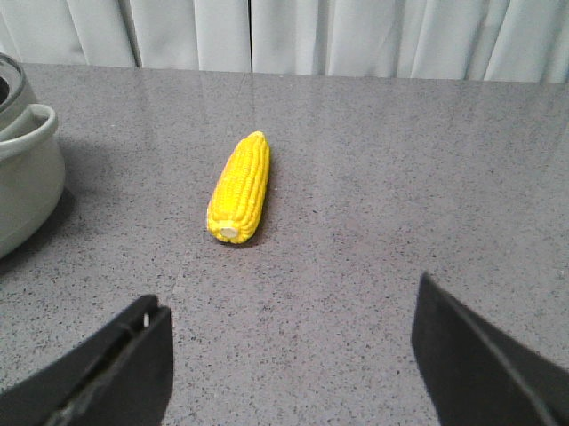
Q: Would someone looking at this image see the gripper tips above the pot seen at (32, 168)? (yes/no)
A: No.
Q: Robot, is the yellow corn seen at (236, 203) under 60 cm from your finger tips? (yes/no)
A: Yes.
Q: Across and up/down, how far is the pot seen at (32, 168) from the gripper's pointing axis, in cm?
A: Left by 22.4 cm, then down by 3.7 cm.
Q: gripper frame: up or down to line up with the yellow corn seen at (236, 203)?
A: Down.
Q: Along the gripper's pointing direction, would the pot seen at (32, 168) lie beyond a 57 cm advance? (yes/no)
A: No.
